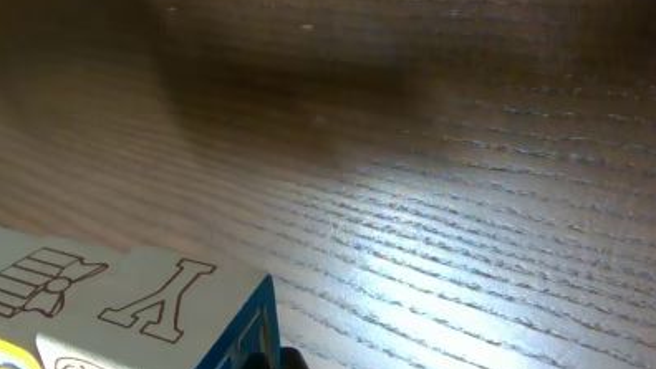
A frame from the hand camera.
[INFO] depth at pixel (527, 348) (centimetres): 15
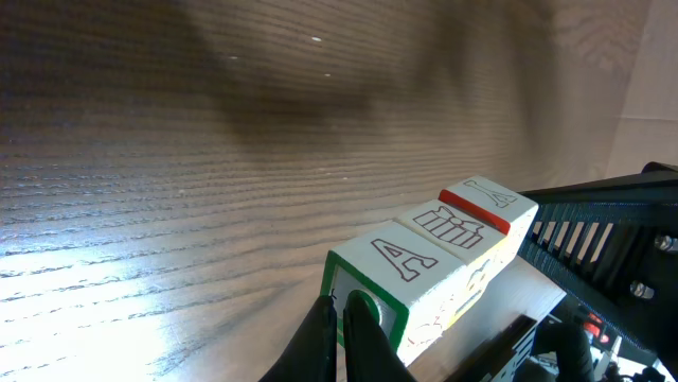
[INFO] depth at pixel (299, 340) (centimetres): 7
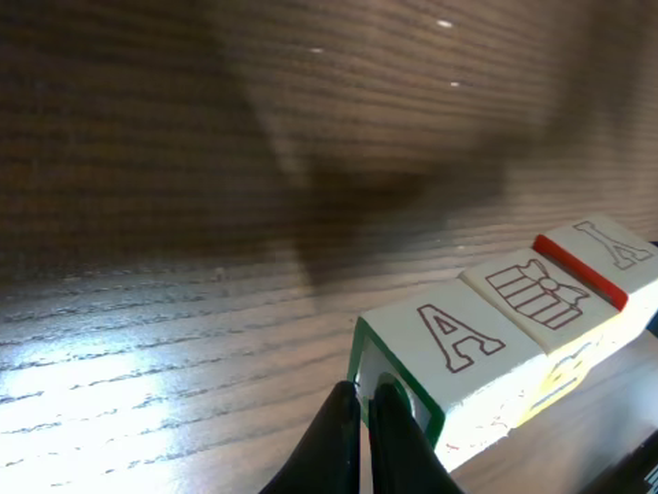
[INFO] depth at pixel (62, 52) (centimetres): 8
